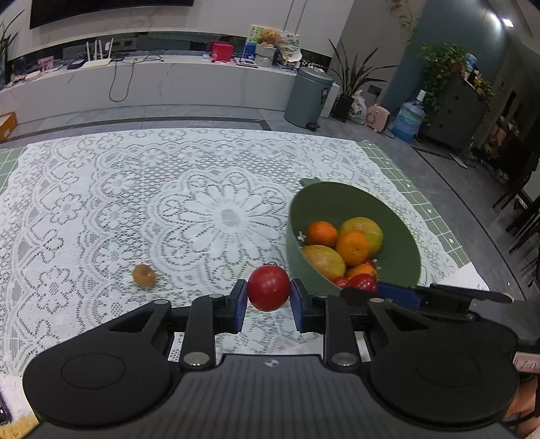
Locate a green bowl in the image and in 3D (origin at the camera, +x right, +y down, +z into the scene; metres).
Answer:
(398, 236), at (0.197, 0.017, 0.355)

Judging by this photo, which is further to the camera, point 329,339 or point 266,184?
point 266,184

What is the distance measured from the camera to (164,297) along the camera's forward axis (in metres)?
0.270

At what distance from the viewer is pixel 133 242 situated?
1.004ft

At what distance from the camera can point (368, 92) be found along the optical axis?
214.6 cm

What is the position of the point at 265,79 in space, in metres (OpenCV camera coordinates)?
(-0.040, -1.032, 1.565)

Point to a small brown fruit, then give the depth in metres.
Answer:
(144,275), 0.259 metres

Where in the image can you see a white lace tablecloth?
[101, 209]

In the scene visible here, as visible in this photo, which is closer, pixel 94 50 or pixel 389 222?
pixel 389 222

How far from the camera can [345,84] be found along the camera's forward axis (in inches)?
72.62

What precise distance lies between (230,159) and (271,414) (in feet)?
1.587

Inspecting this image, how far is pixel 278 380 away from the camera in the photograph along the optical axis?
0.174ft

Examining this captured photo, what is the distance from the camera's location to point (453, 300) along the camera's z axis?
15.8 centimetres

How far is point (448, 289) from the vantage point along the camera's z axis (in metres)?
0.177

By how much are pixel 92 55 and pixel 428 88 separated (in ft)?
10.125

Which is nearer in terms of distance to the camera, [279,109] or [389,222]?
[389,222]

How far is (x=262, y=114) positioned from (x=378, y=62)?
1336 mm

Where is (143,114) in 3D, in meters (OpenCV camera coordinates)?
(-0.809, -0.708, 1.340)

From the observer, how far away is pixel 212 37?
1.449 meters

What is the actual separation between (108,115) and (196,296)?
5.133 ft
